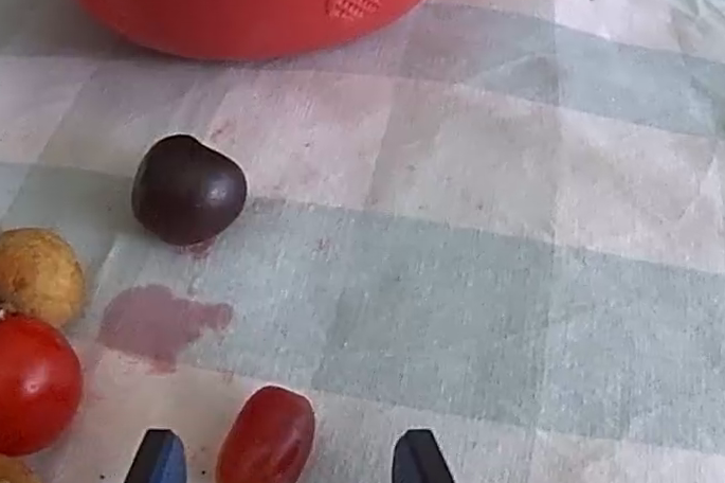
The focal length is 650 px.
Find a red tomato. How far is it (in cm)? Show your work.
Pixel: (261, 458)
Edges: (228, 434), (303, 467)
Apparent size = sqrt((303 - 228)**2 + (467 - 434)**2) = 82 px
True size ~ 1.7 cm
Distance = focal length * true size / apparent size = 650 * 1.7 / 82 = 13.5 cm
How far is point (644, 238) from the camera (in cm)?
16.3
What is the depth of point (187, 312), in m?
0.165
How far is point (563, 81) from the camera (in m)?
0.199
